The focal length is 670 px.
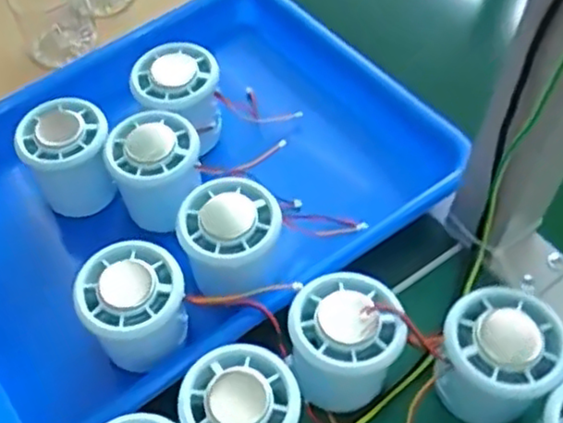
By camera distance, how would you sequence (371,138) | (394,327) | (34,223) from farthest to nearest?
(371,138) > (34,223) > (394,327)

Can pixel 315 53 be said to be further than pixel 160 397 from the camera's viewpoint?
Yes

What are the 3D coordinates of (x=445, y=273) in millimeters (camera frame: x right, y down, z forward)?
(98, 38, 418)

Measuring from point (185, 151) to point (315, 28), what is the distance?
0.632 ft

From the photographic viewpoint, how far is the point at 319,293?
1.130 ft

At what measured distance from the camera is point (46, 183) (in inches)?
16.14

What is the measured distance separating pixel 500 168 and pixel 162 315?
0.186m

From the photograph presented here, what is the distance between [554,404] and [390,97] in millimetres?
300

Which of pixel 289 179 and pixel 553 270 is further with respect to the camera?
pixel 289 179

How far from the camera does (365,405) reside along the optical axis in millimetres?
361

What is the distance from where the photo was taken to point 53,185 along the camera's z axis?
16.24 inches

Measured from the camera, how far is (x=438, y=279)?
41.6 centimetres

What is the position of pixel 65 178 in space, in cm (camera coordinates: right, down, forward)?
(-13.5, -2.1, 41.2)

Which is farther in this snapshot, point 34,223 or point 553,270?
point 34,223

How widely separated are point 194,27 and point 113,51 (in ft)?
0.221

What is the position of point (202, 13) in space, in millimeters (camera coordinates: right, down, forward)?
(-60, -148, 514)

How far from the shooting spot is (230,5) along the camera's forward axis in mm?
520

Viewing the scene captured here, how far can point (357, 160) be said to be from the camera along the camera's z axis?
57.2 cm

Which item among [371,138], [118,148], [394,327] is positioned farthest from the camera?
[371,138]

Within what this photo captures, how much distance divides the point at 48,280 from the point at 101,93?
0.484 feet

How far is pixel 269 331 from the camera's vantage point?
0.359 meters

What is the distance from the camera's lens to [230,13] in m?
0.524

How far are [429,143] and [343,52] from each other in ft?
0.338
